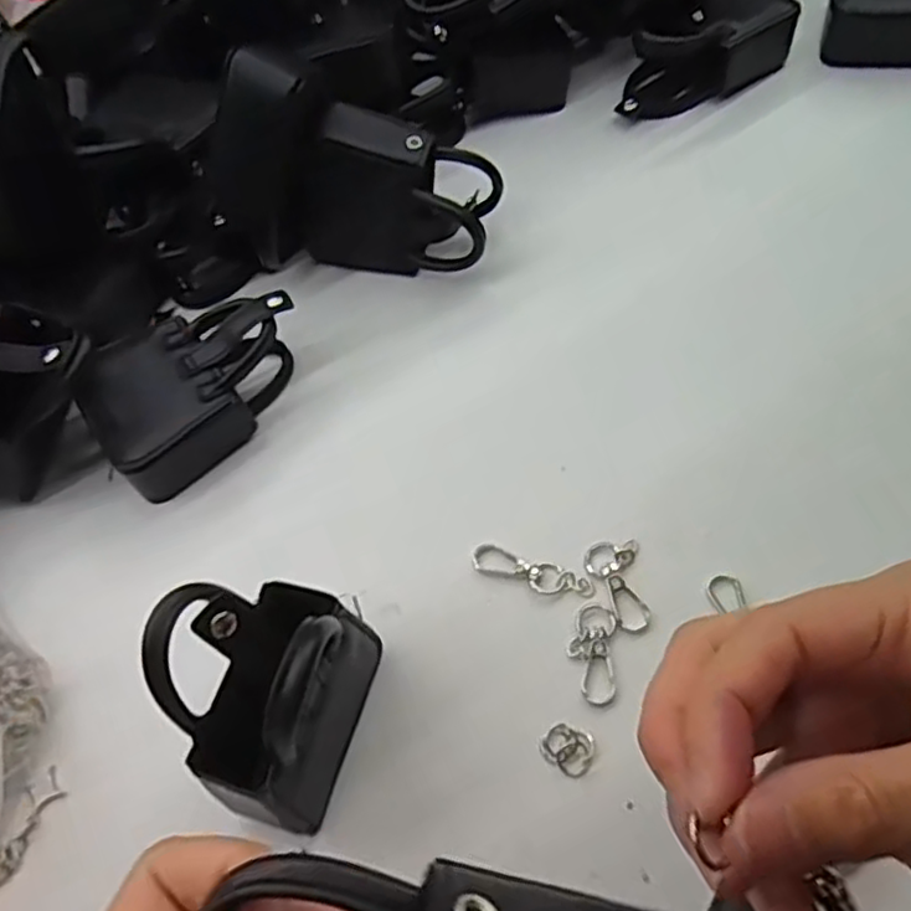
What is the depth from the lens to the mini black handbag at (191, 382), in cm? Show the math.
Opposite edges: (80, 412), (293, 306)
Real size parallel to the image plane ~ 11.5 cm
Size in the image = sqrt((293 - 80)**2 + (412 - 306)**2) = 238 px
Focal length ~ 800 px
Depth = focal length * real size / size in the image = 800 * 11.5 / 238 = 38.7 cm
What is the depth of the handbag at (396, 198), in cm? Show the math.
Opposite edges: (304, 178), (485, 233)
Real size parallel to the image plane ~ 9.7 cm
Size in the image = sqrt((485 - 304)**2 + (233 - 178)**2) = 189 px
Depth = focal length * real size / size in the image = 800 * 9.7 / 189 = 41.1 cm
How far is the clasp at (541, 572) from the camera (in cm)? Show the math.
Opposite edges: (472, 554), (594, 592)
Real size parallel to the image plane ~ 5.4 cm
Size in the image = sqrt((594 - 472)**2 + (592 - 554)**2) = 128 px
Depth = focal length * real size / size in the image = 800 * 5.4 / 128 = 33.8 cm
